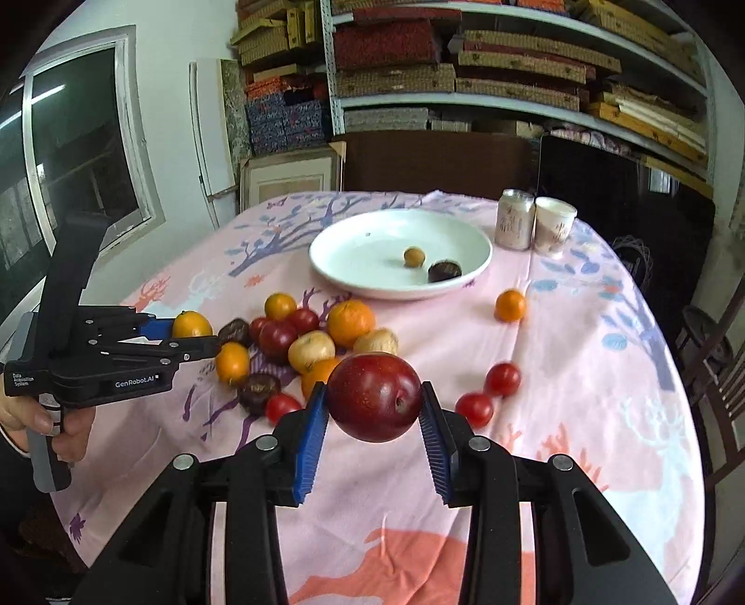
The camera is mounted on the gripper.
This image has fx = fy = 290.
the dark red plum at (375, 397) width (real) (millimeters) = 37
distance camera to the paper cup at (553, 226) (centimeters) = 36.7
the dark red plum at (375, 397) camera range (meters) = 0.101
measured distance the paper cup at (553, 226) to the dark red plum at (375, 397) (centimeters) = 42.0
